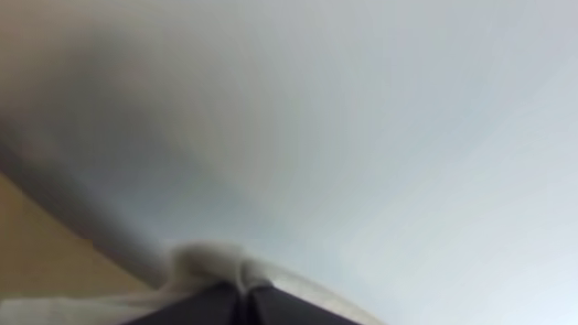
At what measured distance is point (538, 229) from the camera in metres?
0.543

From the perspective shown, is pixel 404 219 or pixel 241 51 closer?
pixel 241 51

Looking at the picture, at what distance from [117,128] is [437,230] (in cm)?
48.1

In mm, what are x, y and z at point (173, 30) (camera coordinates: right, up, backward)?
(-127, 153, -402)

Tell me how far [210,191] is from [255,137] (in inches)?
4.04

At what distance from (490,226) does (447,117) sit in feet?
0.707

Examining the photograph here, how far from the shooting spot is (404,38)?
1.332 feet

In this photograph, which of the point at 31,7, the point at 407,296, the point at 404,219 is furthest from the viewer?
the point at 407,296

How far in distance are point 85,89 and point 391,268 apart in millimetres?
520

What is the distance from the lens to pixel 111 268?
441 millimetres

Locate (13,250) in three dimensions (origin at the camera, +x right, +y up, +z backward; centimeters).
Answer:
(-30.8, -9.6, -33.9)

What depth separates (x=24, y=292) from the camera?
31.9cm

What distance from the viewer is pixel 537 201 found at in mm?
514

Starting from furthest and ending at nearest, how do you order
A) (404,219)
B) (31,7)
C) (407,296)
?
(407,296) → (404,219) → (31,7)

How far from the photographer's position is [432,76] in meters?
0.427

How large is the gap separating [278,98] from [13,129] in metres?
0.389

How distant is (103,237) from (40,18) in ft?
1.116

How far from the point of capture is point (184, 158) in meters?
0.483

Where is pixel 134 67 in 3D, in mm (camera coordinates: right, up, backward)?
(-184, 118, -423)

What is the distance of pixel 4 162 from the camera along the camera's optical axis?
477 millimetres

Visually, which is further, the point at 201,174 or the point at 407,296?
the point at 407,296

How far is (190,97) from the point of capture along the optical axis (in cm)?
44.3

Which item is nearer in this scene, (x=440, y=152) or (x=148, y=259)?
(x=440, y=152)
